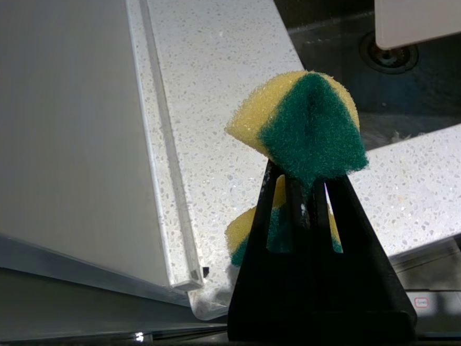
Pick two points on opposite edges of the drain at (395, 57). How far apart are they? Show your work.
Actual span ≈ 11.6 cm
Endpoints: (359, 46), (415, 64)
Span in pixels = √((415 − 359)² + (64 − 46)²) = 59 px
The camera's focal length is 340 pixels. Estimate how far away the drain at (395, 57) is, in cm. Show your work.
Distance = focal length × actual span / span in pixels = 340 × 11.6 / 59 = 66.8 cm
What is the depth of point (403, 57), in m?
0.680
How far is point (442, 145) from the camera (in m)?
0.329
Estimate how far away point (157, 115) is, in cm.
34.7
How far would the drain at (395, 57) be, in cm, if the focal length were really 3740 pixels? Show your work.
Distance = focal length × actual span / span in pixels = 3740 × 11.6 / 59 = 735.3 cm
